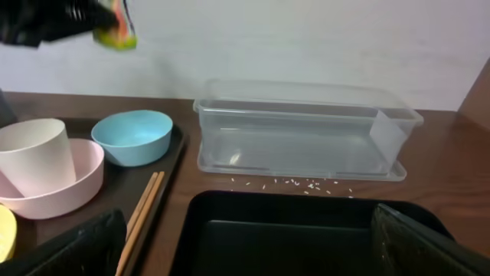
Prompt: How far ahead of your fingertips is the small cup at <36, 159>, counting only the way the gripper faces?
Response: Roughly 156 millimeters

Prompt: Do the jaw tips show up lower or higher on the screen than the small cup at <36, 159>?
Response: Lower

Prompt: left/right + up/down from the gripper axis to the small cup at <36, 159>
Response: Left by 222 millimeters, down by 60 millimeters

